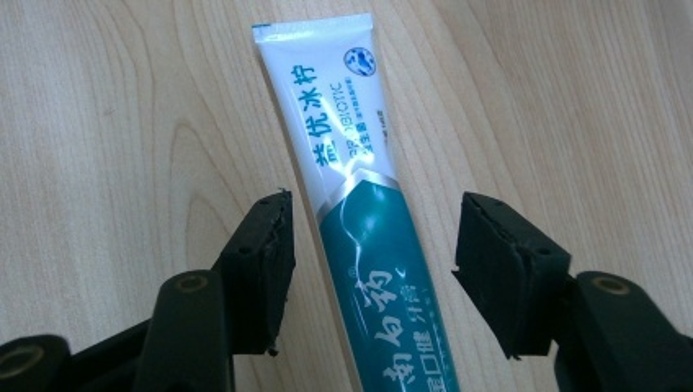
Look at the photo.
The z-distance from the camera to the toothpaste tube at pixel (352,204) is 12 centimeters.
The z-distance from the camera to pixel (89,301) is 13 centimeters.
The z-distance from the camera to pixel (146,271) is 13 centimeters.
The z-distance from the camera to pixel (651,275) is 15 centimeters.
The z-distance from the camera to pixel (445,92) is 15 centimeters.
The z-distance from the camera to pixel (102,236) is 13 centimeters.
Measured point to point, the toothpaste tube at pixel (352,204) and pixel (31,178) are 12 centimeters apart.
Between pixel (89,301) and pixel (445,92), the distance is 16 centimeters.
